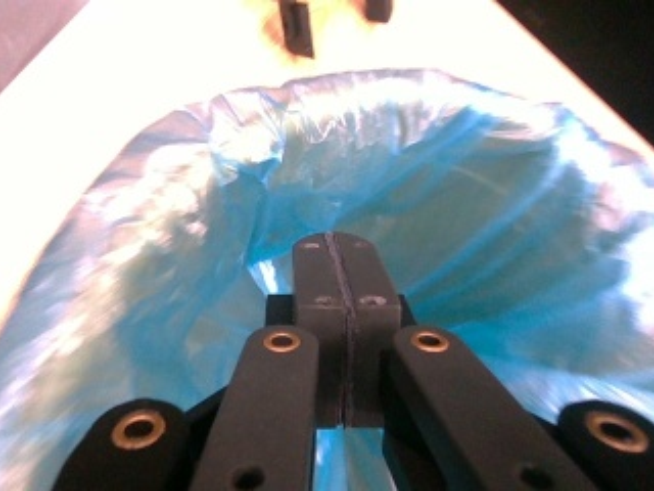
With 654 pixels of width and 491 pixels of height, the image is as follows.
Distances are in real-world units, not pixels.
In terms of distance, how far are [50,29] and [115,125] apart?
13.3 centimetres

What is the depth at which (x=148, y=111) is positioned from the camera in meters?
0.287

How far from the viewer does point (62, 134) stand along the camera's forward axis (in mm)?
262

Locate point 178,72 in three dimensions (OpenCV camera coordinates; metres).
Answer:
(-0.104, -0.121, 0.301)

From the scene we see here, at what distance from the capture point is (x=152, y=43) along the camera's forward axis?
297 millimetres

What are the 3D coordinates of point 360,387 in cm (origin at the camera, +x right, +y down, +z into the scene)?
(0.6, 2.7, 8.5)

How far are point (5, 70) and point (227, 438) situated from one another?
1.244 feet

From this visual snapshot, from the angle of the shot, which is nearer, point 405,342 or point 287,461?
point 287,461

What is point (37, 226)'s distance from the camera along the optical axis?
0.247 metres

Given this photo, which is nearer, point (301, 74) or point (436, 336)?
point (436, 336)

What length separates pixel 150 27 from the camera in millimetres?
298

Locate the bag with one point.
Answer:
(514, 205)

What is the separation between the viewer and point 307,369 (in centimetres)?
6.5

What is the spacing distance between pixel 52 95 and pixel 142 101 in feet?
0.176

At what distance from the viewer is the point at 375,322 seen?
8.2 cm

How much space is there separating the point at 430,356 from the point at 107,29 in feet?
1.034

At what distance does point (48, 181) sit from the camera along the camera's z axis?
0.254 metres

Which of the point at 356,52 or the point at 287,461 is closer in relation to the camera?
the point at 287,461
